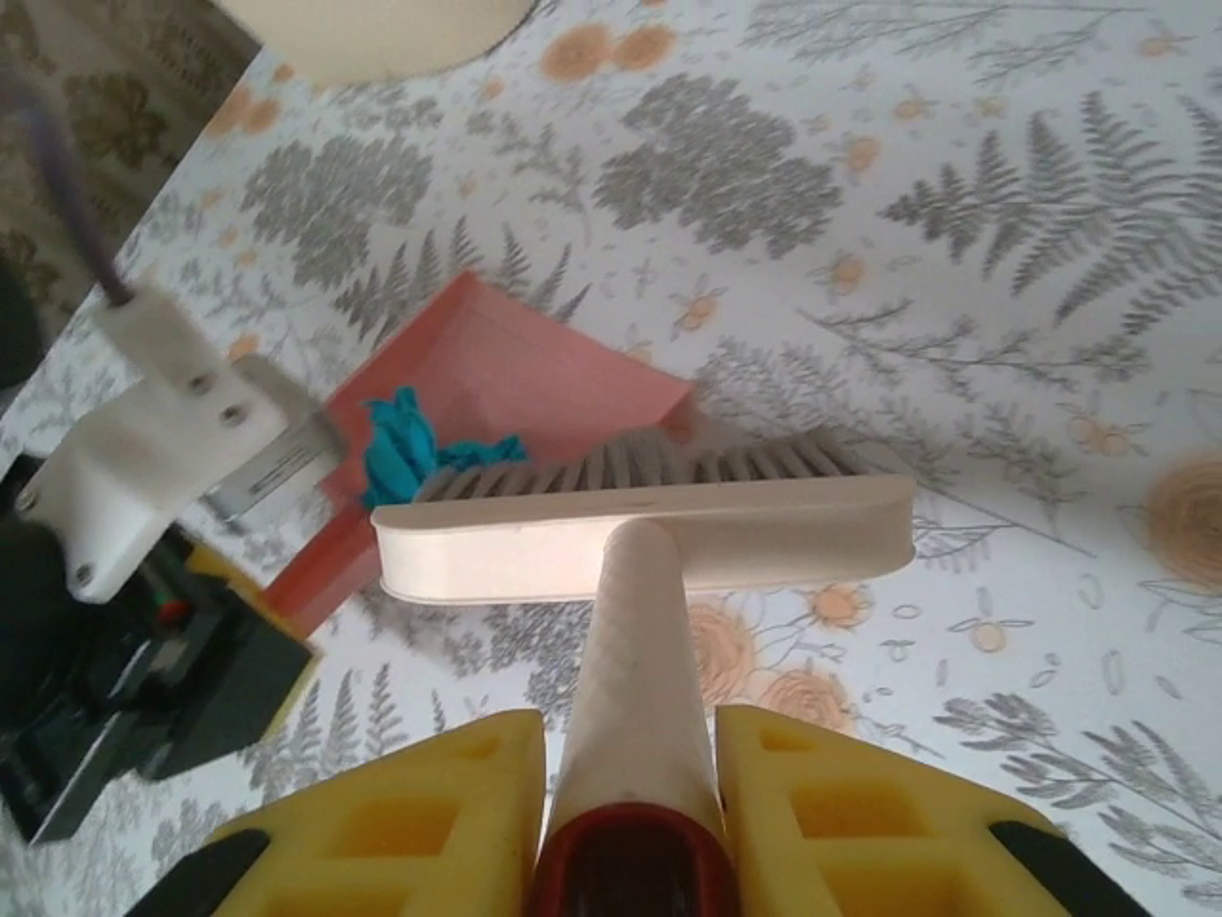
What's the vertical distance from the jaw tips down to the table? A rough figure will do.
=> 7 inches.
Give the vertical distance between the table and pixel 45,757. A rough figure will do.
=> 5 inches.
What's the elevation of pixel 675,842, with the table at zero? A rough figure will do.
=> 8 inches.
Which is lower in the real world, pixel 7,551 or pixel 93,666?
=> Pixel 93,666.
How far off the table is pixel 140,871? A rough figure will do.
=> 0 inches.
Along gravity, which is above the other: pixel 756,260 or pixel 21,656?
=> Pixel 21,656.
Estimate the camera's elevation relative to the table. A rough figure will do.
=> 11 inches.
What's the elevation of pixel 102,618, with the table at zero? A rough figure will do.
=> 5 inches.
